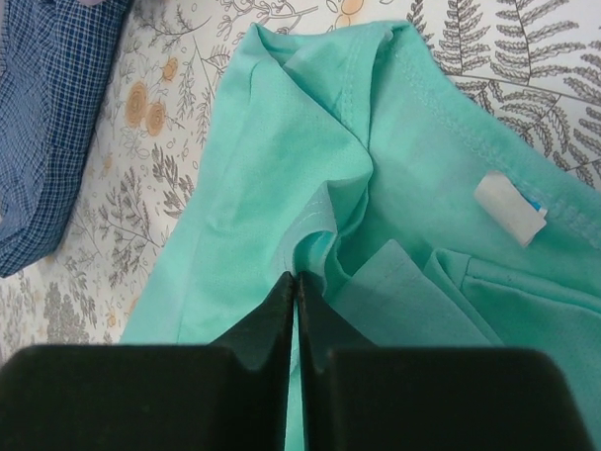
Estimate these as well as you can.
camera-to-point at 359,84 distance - 0.166 m.
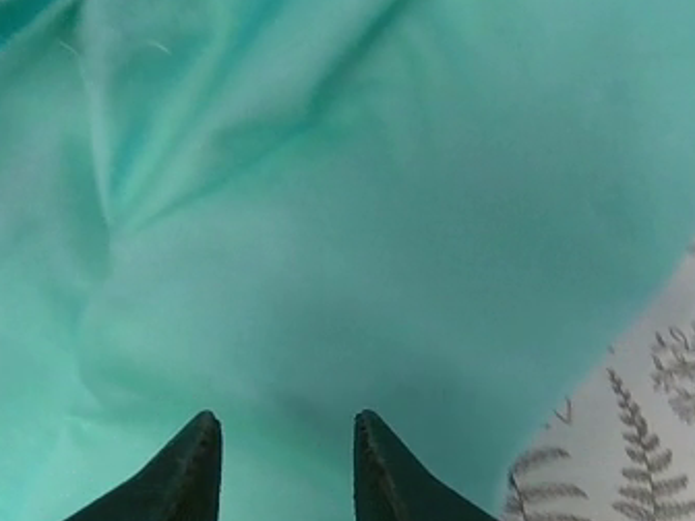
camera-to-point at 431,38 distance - 0.183 m.
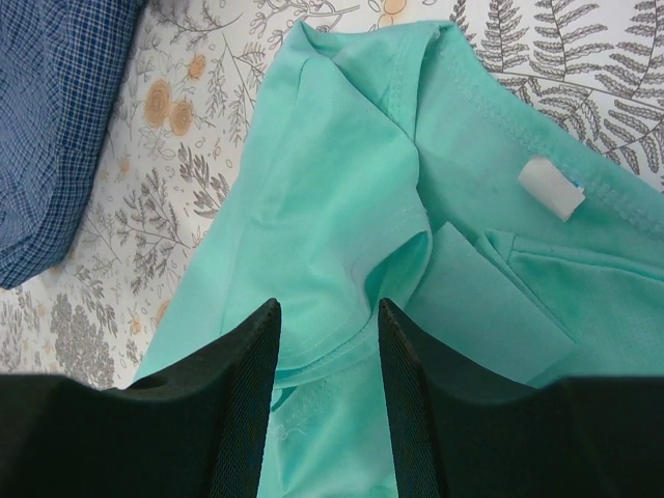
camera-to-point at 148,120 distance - 0.342 m.
